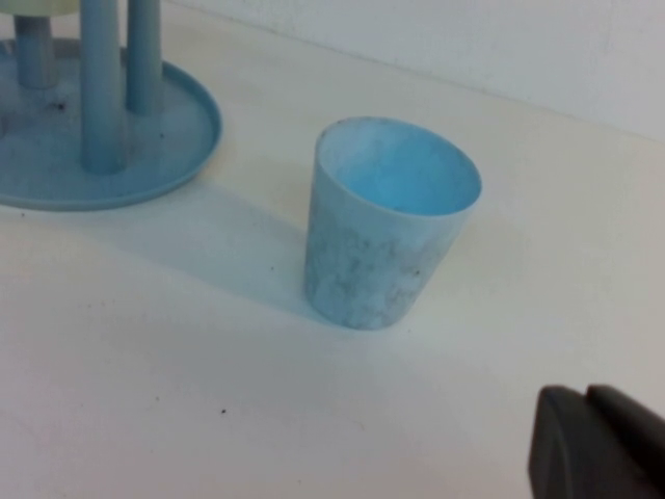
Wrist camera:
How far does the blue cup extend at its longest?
4 inches
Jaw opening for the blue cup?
3 inches
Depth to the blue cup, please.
11 inches
